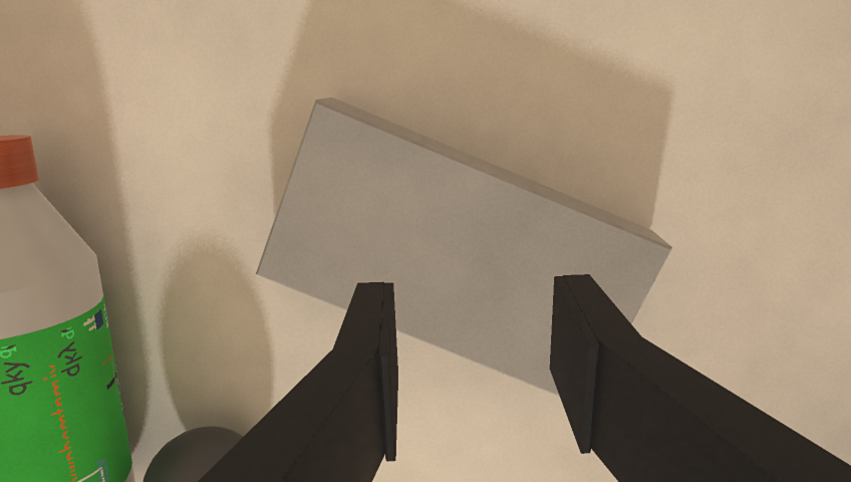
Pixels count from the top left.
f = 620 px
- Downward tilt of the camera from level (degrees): 75°
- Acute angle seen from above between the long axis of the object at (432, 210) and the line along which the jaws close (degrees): 24°
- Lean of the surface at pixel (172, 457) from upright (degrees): 25°
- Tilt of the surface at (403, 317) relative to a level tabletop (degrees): 0°
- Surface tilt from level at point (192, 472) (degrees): 50°
